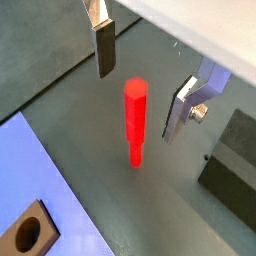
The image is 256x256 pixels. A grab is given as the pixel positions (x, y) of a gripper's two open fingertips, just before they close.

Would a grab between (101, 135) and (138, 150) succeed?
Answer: No

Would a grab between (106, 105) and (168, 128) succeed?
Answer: Yes

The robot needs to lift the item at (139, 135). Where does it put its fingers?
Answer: [[115, 117], [156, 118]]

